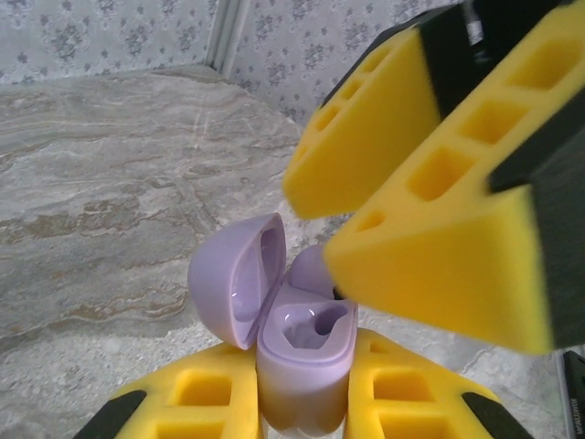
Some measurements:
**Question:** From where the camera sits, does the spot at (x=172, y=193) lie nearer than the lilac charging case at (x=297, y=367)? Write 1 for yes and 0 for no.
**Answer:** 0

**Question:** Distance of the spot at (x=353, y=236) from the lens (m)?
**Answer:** The spot at (x=353, y=236) sits about 0.068 m away.

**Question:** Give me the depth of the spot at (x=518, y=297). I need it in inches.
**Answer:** I'd say 2.1 in.

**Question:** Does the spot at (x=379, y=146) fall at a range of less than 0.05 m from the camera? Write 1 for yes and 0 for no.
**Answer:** 0

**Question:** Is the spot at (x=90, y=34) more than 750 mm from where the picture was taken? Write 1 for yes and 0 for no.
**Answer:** 0

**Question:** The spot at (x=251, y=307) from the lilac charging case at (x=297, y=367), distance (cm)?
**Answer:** About 1.9 cm, straight-line.

